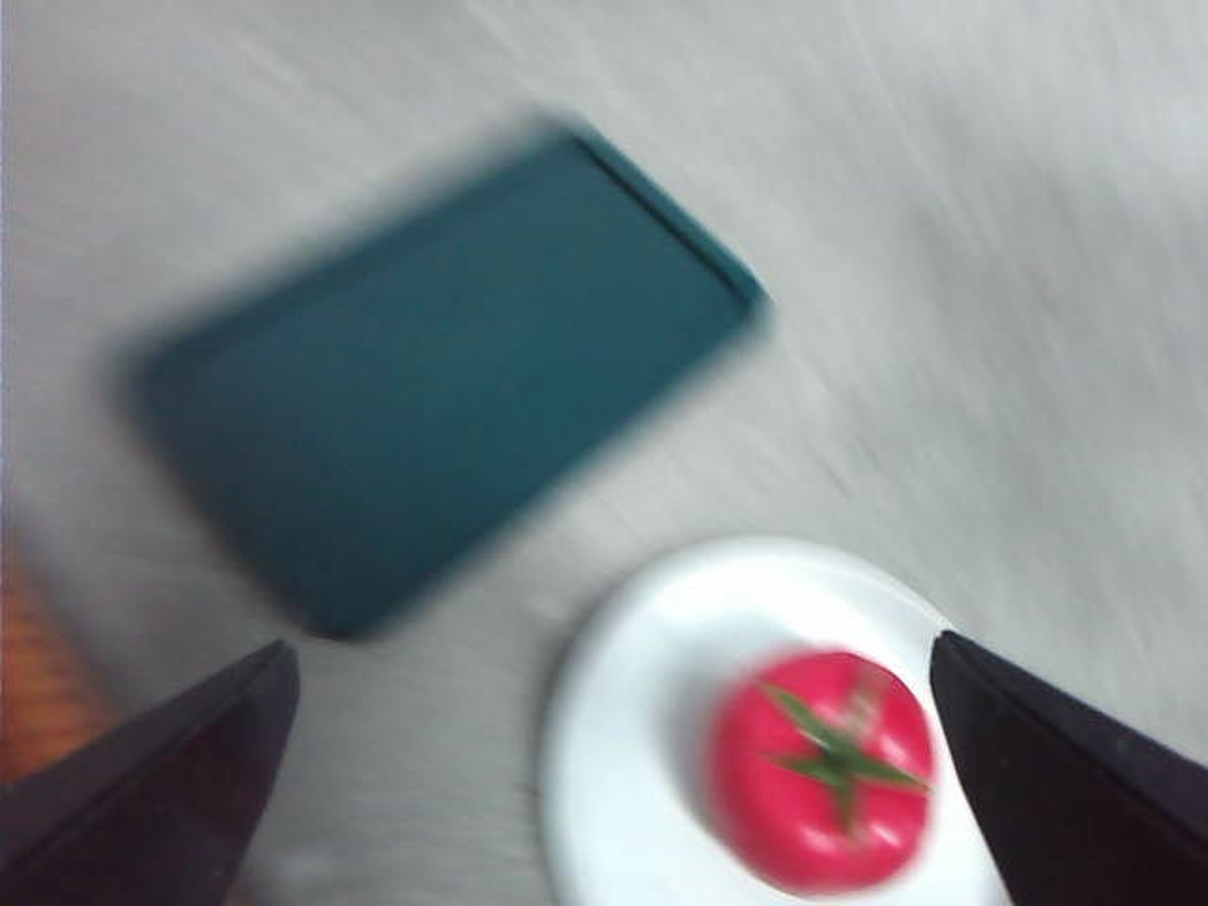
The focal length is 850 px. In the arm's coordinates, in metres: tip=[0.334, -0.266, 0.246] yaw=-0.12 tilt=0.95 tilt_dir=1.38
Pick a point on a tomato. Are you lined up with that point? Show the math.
Tomato: at (820, 759)
Going straight down, the gripper lands at: (562, 875)
Offset right in the image ≈ 0.081 m
Offset up in the image ≈ 0.028 m
Image right, in the arm's axes = (cos(yaw), sin(yaw)) = (cos(-0.12), sin(-0.12)) = (0.993, -0.120)
Image up, in the arm's axes = (-sin(yaw), cos(yaw)) = (0.120, 0.993)
Move = offset right * image right + offset up * image up = 0.081 * (0.993, -0.120) + 0.028 * (0.120, 0.993) = (0.084, 0.018) m
Goal = tip + move = (0.334, -0.266) + (0.084, 0.018) = (0.418, -0.248) m
Length of the move = sqrt(0.084^2 + 0.018^2) = 0.086 m
Lined up (within 0.02 m)? 0.086 >= 0.02, so no
